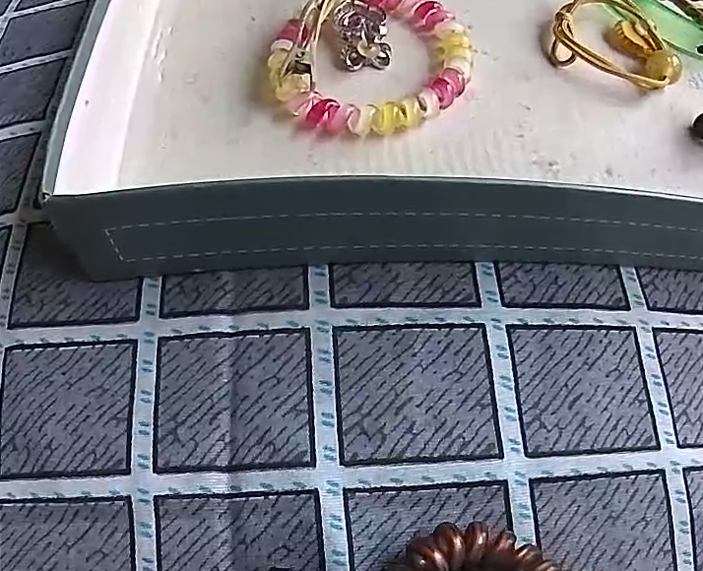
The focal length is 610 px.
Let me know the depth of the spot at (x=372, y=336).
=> 146 mm
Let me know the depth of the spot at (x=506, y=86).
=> 187 mm
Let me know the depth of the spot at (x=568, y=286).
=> 156 mm
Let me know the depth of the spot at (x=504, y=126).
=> 178 mm
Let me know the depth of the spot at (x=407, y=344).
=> 145 mm
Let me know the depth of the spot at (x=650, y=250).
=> 151 mm
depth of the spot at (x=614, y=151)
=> 178 mm
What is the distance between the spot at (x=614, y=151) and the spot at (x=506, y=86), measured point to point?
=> 40 mm
